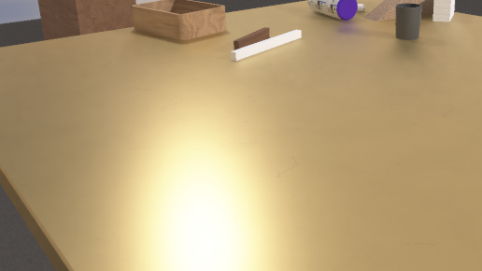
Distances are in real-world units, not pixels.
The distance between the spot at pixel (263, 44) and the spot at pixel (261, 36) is 5.9 cm.
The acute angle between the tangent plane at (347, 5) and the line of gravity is 1 deg.
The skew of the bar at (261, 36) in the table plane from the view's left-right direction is 60 deg.
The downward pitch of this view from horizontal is 23 deg.
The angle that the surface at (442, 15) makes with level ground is 90 deg.
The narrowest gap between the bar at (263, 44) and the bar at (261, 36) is 1.5 cm.
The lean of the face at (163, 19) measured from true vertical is 0 deg.
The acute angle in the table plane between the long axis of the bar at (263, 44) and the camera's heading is 41 deg.
